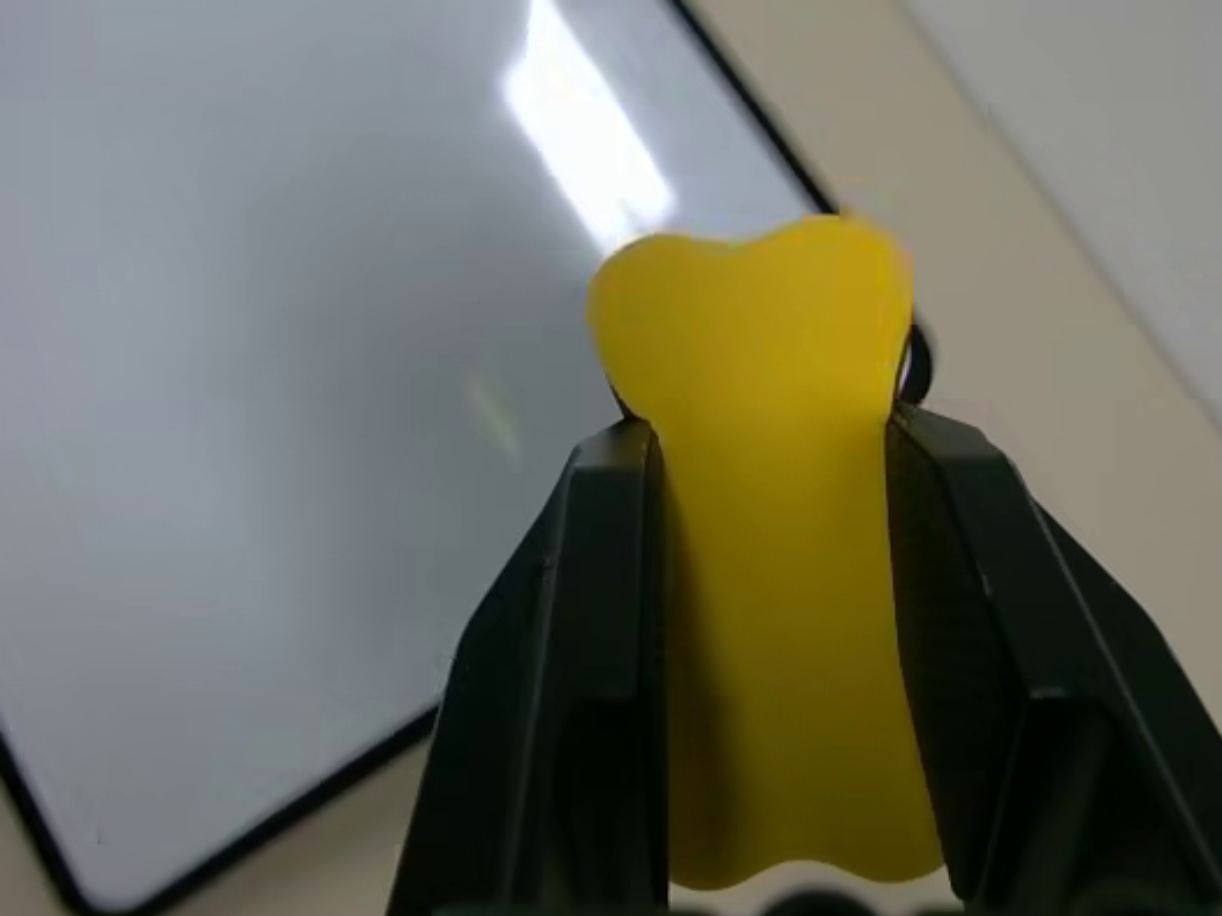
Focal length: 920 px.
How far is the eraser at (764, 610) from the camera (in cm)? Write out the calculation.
Actual span ≈ 6.2 cm
Opposite edges: (747, 240), (777, 863)
Span in the image = sqrt((777 - 747)^2 + (863 - 240)^2) = 624 px
Distance from the camera = focal length * actual span / span in the image = 920 * 6.2 / 624 = 9.1 cm
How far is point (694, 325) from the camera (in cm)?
9.6
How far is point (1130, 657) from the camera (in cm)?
6.4
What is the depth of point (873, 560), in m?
0.092
